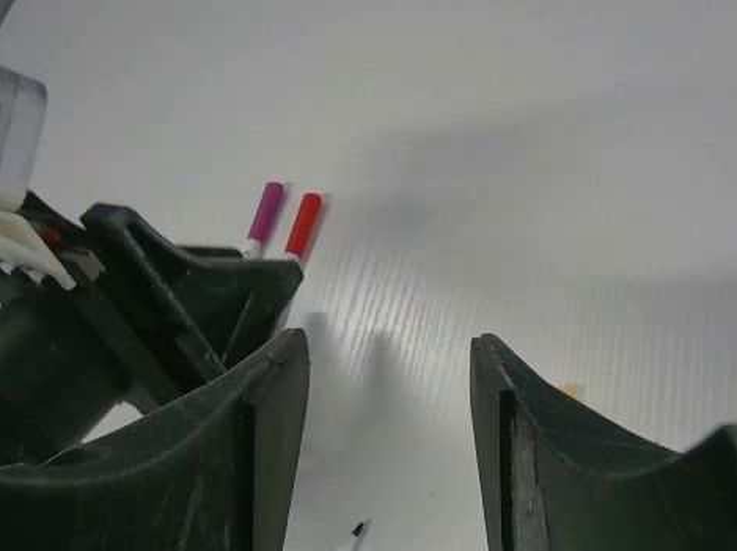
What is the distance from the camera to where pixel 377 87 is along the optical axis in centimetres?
42.0

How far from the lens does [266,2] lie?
0.51 meters

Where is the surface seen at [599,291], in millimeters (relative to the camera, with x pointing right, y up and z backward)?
(115, -8, -301)

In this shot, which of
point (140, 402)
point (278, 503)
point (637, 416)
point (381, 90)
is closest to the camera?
point (278, 503)

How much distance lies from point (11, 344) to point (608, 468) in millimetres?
214

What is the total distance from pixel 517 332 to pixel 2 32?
2.188 ft

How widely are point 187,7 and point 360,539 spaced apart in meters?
0.47

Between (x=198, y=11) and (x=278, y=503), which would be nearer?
(x=278, y=503)

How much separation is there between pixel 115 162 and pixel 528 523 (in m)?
0.50

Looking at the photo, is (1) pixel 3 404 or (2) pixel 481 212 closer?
(1) pixel 3 404

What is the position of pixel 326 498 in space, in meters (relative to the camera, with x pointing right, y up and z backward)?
(-0.021, -0.115, -0.320)

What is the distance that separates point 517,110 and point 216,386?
305mm

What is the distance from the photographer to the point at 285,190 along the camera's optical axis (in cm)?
41.8

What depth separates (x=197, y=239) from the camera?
434mm

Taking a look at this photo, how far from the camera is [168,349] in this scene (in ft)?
0.79

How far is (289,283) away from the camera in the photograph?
307mm

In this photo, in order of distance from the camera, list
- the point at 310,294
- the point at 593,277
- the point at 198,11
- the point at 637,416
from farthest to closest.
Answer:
the point at 198,11
the point at 310,294
the point at 593,277
the point at 637,416

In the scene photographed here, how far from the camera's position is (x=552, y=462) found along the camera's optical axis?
0.223 ft

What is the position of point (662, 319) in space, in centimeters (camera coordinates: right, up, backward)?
(13.9, -2.1, -28.3)

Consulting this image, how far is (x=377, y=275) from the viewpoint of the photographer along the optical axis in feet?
1.18

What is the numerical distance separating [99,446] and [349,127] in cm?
35.5

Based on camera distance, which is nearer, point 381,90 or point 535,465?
point 535,465

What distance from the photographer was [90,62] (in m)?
0.59
